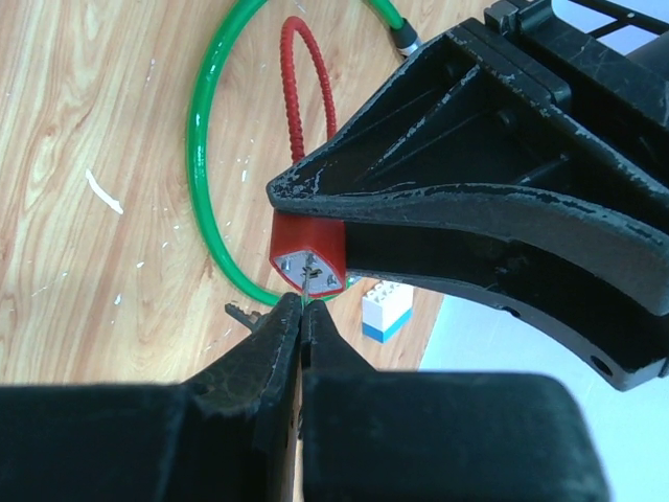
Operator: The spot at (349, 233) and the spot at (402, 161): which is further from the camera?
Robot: the spot at (349, 233)
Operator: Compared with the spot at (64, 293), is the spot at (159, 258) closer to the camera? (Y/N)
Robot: N
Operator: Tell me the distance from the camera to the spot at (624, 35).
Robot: 53.8 cm
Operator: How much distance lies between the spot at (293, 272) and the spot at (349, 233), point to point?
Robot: 3.5 cm
